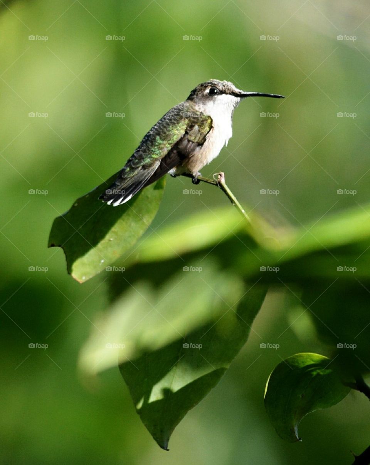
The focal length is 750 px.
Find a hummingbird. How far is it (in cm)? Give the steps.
Position in the image: (181, 139)
Edge pixels: (106, 201), (241, 90)
Apparent span = √((241 - 106)² + (201 - 90)²) = 175 px
Actual span ≈ 6.6 cm
Distance from the camera = focal length · actual span / apparent span = 750 · 6.6 / 175 = 28.3 cm
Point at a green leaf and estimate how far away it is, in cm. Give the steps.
Position in the image: (188, 367)
Edge pixels: (140, 415), (264, 291)
Apparent span = √((264 - 140)² + (415 - 291)²) = 175 px
Actual span ≈ 4.9 cm
Distance from the camera = focal length · actual span / apparent span = 750 · 4.9 / 175 = 21.0 cm
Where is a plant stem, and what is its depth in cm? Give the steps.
Position in the image: (223, 189)
Edge pixels: (183, 173), (250, 219)
Apparent span = √((250 - 183)² + (219 - 173)²) = 81 px
Actual span ≈ 2.3 cm
Distance from the camera = focal length · actual span / apparent span = 750 · 2.3 / 81 = 21.3 cm
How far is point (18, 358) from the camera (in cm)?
36.7
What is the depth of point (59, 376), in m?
0.37
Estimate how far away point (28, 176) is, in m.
0.38
